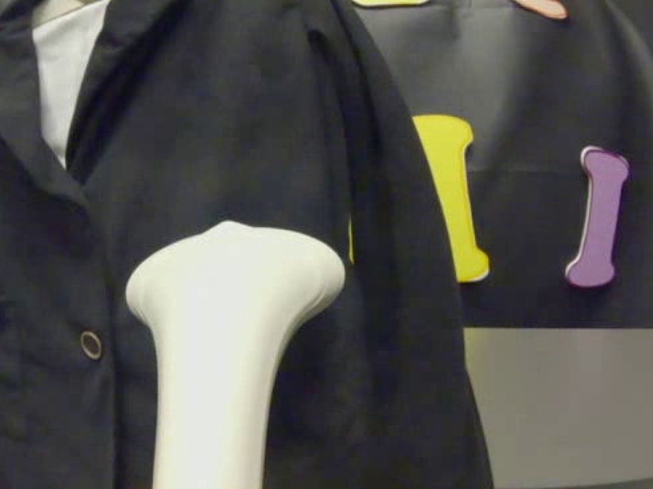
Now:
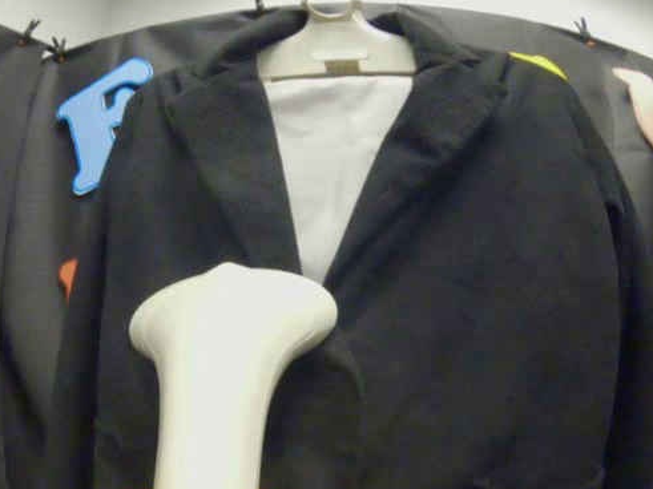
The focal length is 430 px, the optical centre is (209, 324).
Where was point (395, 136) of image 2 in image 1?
[100, 38]
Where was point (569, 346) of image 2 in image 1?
[271, 157]
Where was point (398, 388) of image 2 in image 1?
[120, 222]
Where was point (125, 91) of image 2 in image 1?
out of view
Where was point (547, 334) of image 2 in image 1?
[241, 152]
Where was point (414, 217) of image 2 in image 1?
[114, 94]
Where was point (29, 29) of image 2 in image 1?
out of view
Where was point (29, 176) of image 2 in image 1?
out of view
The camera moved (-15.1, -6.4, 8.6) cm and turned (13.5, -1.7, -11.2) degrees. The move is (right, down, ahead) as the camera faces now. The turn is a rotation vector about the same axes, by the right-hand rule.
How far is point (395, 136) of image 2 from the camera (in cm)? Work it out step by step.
In image 1: (100, 38)
Lens distortion: too large to triangulate
Depth ≈ 23.0 cm
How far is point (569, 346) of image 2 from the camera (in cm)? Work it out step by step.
In image 1: (271, 157)
Lens distortion: too large to triangulate
Depth ≈ 18.6 cm
